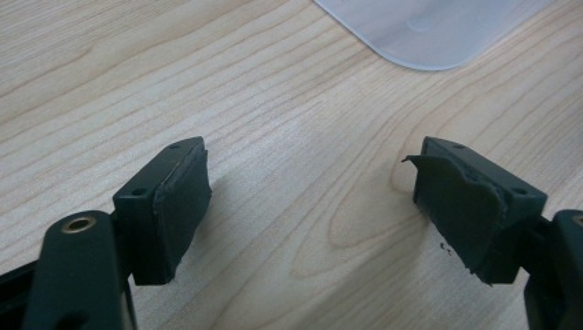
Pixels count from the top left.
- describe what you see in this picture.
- two dark gripper fingers with worn, ragged pads are spread open over a pale wood-grain surface, with part of a translucent plastic item at the top edge.
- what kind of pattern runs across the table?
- wavy wood grain lines
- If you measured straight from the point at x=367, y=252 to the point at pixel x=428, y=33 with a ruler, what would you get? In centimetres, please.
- 10.5 cm.
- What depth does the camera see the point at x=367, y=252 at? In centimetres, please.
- 9.8 cm.
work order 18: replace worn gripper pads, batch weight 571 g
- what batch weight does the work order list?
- 571 g
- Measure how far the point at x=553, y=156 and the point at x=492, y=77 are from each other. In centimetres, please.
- 4.0 cm.
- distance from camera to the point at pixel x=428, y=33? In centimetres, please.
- 13.7 cm.
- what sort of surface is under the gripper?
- it's a light wood-look tabletop.
